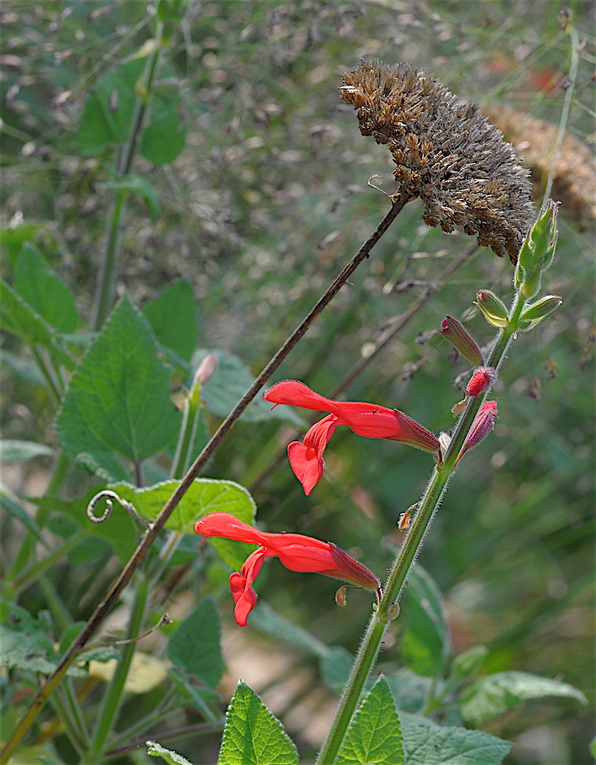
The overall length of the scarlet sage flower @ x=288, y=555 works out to 30 millimeters.
